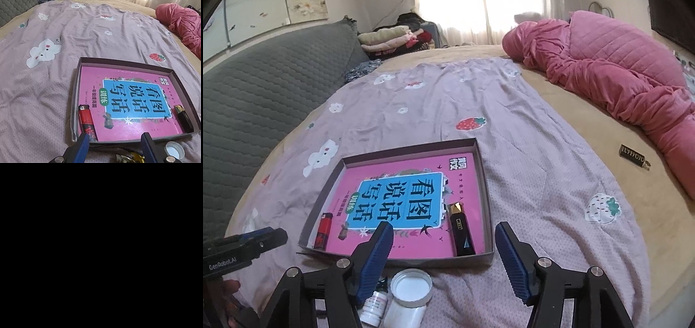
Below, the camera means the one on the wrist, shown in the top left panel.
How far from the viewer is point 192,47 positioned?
0.669 meters

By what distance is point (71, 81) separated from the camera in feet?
0.979

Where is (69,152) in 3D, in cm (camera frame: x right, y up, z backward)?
(-2.5, -5.1, -8.0)

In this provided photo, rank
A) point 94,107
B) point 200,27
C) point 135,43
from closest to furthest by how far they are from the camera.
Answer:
1. point 94,107
2. point 135,43
3. point 200,27

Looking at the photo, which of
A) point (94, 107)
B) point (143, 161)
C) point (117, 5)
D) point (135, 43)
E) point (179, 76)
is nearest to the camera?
point (143, 161)

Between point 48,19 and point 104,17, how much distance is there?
0.311m

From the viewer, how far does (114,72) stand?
347mm

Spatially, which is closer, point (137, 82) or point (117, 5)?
point (137, 82)

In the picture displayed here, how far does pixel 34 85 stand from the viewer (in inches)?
10.82

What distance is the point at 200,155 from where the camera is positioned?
0.196 m

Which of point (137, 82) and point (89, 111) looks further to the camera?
point (137, 82)

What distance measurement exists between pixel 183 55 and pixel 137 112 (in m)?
0.513

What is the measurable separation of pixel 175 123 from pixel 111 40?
38.0 cm

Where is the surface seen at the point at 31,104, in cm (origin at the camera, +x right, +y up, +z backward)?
(-15.7, -4.5, -24.4)

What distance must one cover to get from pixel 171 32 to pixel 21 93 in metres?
1.044

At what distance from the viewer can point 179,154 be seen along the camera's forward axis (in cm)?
18.9

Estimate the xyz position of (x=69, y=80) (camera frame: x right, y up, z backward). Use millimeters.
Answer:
(-77, 4, -300)

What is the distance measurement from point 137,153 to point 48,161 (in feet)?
0.521

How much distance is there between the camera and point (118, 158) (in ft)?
0.582

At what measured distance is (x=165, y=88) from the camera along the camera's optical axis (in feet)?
1.093

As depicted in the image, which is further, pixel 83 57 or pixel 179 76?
pixel 179 76

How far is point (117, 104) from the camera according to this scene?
270 mm

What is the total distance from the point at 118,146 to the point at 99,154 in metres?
0.038
